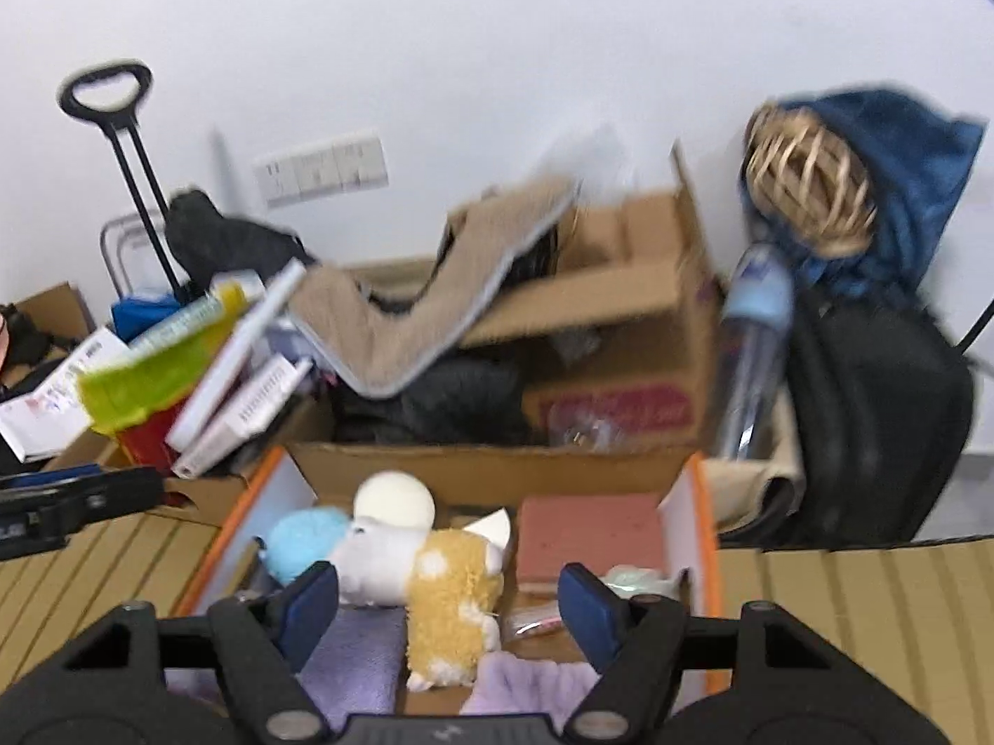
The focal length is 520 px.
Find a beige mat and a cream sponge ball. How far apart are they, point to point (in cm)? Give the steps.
Beige mat: at (420, 323), depth ≈ 47.6 cm
Cream sponge ball: at (394, 498), depth ≈ 37.4 cm
Difference across the image ≈ 15.4 cm
Depth difference = 47.6 - 37.4 = 10.2 cm
Straight-line distance = √(difference across the image² + depth difference²) = √(15.4² + 10.2²) = 18.5 cm
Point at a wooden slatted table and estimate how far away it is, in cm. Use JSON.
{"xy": [870, 645], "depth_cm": 25.6}
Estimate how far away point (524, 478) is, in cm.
37.6
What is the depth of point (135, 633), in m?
0.070
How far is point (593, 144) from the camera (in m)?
0.657
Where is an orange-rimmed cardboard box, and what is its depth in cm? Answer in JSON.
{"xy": [705, 547], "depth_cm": 28.1}
